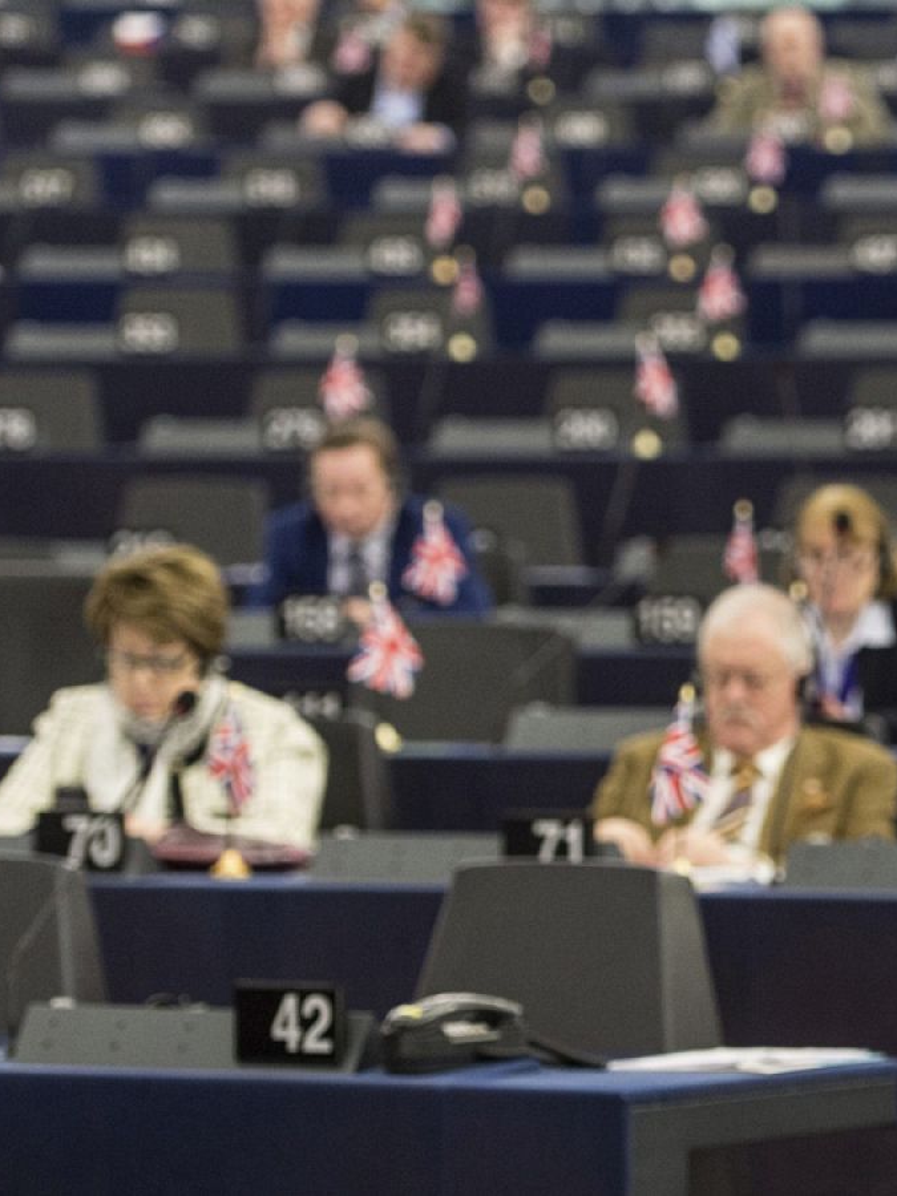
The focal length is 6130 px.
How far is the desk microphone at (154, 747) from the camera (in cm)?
1008.0
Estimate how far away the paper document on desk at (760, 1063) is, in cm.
687.4
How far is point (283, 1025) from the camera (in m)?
6.618
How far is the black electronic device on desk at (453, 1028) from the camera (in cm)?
662.6
